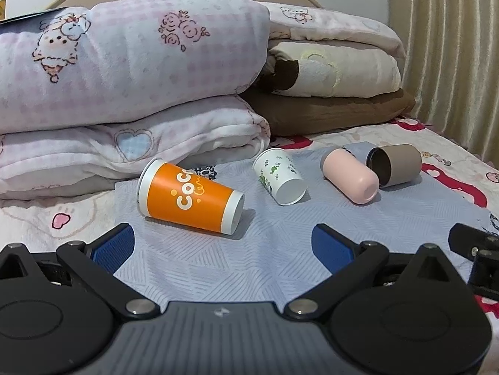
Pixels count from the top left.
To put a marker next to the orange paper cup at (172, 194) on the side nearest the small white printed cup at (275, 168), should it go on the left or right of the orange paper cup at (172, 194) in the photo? Right
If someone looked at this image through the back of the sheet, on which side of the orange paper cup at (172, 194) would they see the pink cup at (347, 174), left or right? Left
